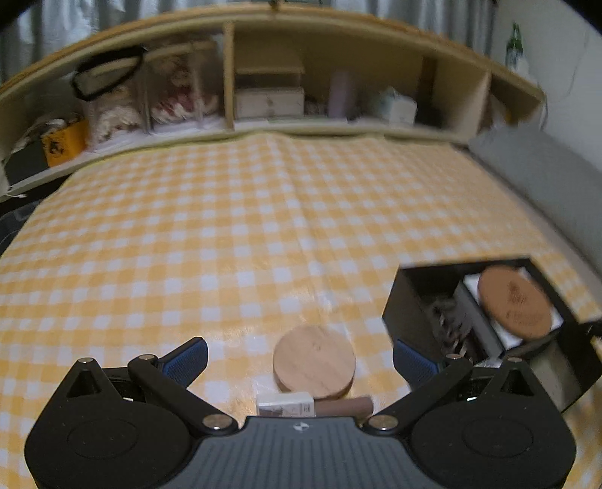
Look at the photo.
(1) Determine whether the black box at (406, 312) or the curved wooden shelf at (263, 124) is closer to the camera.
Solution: The black box.
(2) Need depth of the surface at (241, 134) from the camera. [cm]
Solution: About 52.9cm.
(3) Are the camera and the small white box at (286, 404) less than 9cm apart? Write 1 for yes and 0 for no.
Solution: 0
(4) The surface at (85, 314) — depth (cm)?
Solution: About 22.6cm.
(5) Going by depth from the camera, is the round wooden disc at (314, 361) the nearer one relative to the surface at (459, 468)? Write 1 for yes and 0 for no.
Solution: 0
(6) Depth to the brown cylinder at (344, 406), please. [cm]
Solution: About 18.2cm.
